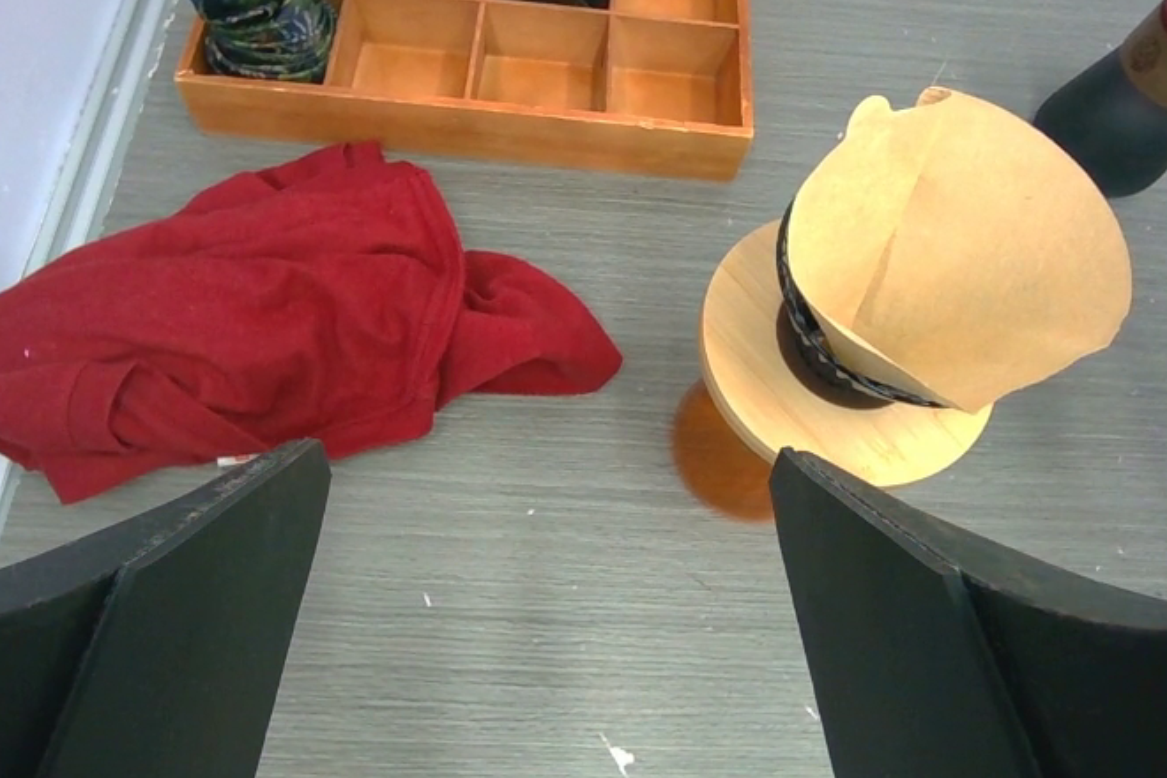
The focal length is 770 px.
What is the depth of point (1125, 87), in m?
0.465
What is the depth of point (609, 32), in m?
0.488
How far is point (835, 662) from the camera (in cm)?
11.6
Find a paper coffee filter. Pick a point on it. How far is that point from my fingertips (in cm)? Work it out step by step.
Where the fingertips would meet: at (544, 464), depth ≈ 14.9 cm
Paper coffee filter: at (955, 251), depth ≈ 27.2 cm
Forward = object depth - fingertip depth = 27.2 - 14.9 = 12.3 cm
Right of the fingertips ≈ 14.5 cm
Down from the fingertips ≈ -6.1 cm
Straight-line distance = sqrt(forward^2 + right^2 + down^2) = sqrt(12.3^2 + 14.5^2 + (-6.1)^2) = 20.0 cm
